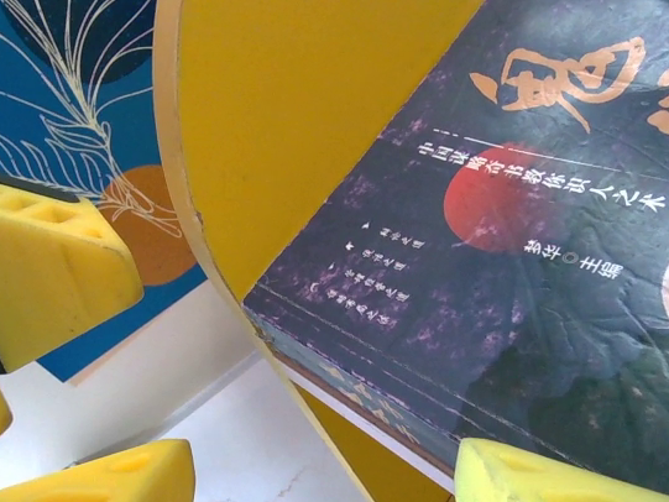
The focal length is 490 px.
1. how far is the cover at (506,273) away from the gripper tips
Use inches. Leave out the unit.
2.4
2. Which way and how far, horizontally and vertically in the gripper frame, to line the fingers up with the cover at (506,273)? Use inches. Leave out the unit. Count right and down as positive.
[1.7, -0.9]
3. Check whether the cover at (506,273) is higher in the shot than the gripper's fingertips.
yes
